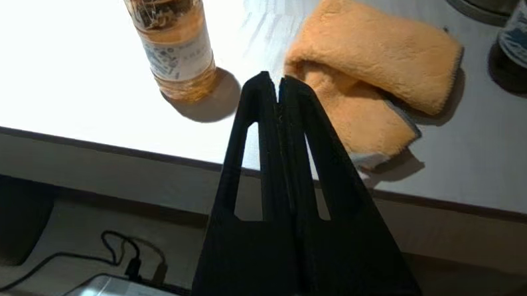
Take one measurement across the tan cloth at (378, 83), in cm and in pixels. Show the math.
True size ~ 14.7 cm
Endpoints: (291, 46), (440, 110)
Size in pixels = sqrt((440 - 291)**2 + (110 - 46)**2) = 162 px
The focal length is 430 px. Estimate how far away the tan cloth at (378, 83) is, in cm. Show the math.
Distance from the camera = focal length * true size / size in pixels = 430 * 14.7 / 162 = 39.0 cm
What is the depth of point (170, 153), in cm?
41.5
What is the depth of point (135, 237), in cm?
121.6
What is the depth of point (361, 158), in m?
0.358
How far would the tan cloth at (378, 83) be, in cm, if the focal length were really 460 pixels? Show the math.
Distance from the camera = focal length * true size / size in pixels = 460 * 14.7 / 162 = 41.7 cm
